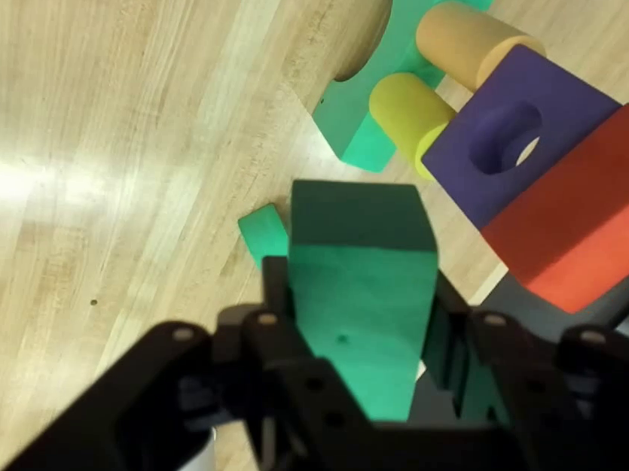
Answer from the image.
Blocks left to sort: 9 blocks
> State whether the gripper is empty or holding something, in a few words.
holding something
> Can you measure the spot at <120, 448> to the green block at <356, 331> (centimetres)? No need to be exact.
8
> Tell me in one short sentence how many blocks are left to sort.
There are 9 blocks left to sort.
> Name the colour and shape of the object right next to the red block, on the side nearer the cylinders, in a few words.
a purple block with a hole
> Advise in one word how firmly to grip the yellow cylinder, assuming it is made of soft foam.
Gently
